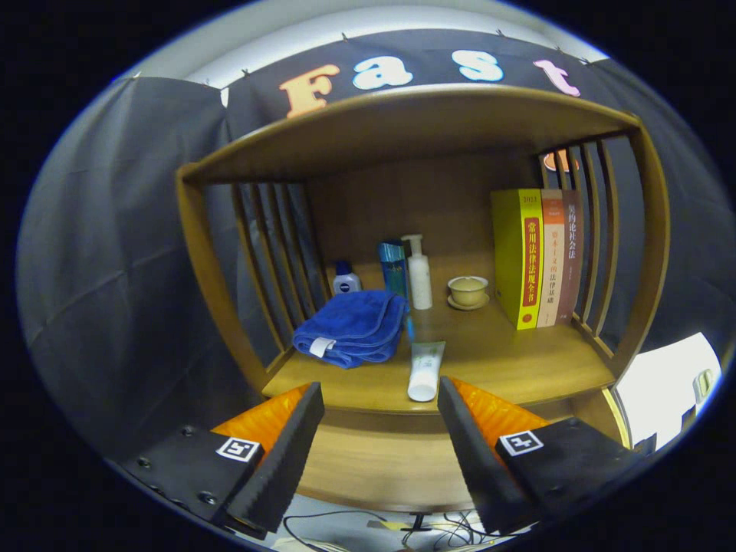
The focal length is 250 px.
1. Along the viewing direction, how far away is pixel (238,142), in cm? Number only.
23
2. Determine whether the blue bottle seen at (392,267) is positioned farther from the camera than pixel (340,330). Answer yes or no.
Yes.
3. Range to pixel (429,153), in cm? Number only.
47
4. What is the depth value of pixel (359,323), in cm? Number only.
43
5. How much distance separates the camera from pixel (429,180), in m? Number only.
0.54
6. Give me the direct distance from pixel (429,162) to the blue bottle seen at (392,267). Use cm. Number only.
30
